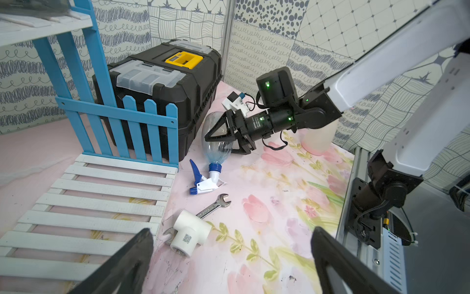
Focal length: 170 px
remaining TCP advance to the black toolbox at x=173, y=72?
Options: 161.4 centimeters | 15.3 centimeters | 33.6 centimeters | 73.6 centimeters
33.6 centimeters
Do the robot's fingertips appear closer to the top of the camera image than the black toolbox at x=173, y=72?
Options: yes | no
no
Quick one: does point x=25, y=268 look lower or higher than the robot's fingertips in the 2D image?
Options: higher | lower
lower
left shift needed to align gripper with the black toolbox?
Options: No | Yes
Yes
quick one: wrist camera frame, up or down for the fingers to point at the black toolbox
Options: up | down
up
